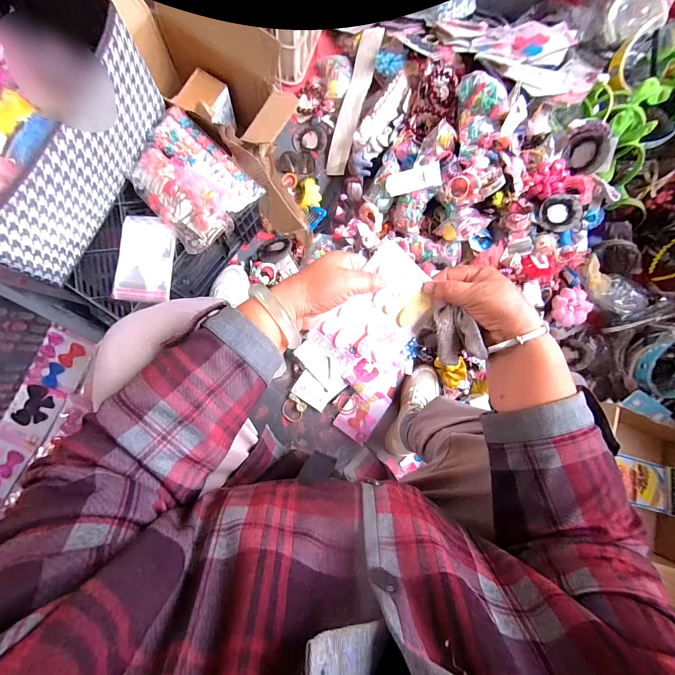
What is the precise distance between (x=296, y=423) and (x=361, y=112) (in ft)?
2.81

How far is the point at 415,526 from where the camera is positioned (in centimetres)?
22.7

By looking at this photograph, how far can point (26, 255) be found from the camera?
0.44 metres

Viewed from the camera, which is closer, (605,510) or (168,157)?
(605,510)

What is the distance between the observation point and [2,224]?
0.39 metres

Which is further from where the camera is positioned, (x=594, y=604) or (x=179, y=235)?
(x=179, y=235)

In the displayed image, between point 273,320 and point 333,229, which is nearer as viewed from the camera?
point 273,320

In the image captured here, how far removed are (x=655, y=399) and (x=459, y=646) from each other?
0.97 meters

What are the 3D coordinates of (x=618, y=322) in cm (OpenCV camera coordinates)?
(77.9, -4.1, 82.2)

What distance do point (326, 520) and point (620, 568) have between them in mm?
230

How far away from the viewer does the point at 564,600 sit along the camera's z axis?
20.7 cm

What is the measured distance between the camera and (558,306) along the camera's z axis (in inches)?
31.30

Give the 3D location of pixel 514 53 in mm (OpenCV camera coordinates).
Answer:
(459, -737, 768)

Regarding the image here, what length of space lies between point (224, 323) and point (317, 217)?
0.62 m

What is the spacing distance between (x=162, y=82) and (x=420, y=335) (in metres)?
0.90

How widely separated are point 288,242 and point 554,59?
847 millimetres

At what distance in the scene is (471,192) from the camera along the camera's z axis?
2.372ft

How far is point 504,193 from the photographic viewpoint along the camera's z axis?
2.416 ft

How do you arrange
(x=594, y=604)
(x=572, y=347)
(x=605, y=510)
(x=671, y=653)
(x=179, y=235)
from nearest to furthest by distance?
1. (x=671, y=653)
2. (x=594, y=604)
3. (x=605, y=510)
4. (x=179, y=235)
5. (x=572, y=347)

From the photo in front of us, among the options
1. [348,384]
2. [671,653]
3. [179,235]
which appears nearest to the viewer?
[671,653]

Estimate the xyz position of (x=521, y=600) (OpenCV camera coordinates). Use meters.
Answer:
(0.137, 0.196, 0.220)

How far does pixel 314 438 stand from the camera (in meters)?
0.77

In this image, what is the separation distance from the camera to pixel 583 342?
34.70 inches
